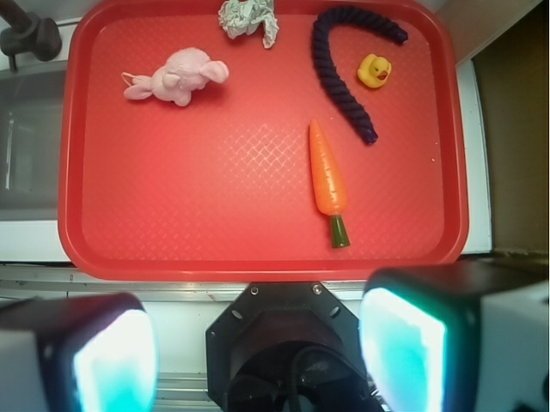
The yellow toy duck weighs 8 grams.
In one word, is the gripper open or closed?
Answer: Open
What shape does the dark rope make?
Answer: The dark rope is bent into a hook-like curve.
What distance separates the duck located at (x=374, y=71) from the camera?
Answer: 0.28 metres
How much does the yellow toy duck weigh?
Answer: The yellow toy duck weighs 8 grams.
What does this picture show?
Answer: A robot gripper faces a red tray holding a pink plush animal, a crumpled whitish item, a dark rope, a yellow duck and an orange carrot.
